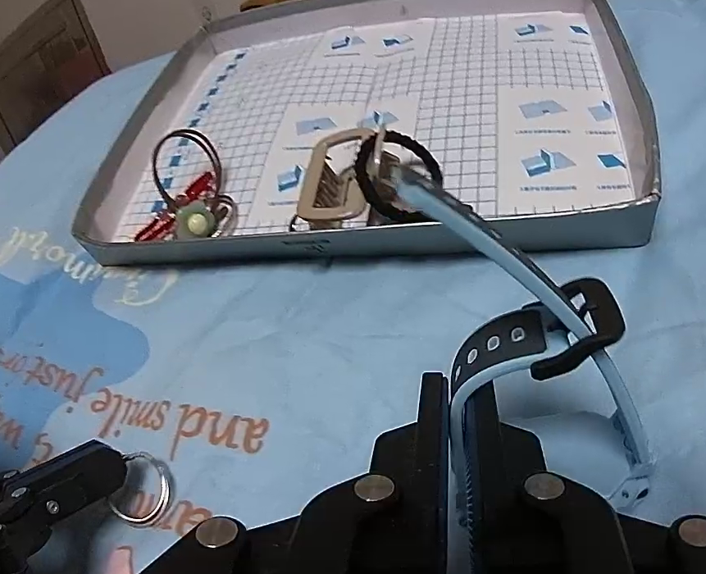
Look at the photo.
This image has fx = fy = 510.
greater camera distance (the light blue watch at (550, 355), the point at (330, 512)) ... light blue watch at (550, 355)
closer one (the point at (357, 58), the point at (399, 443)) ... point at (399, 443)
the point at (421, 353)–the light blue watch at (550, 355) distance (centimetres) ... 9.8
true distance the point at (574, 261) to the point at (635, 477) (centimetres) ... 11.3
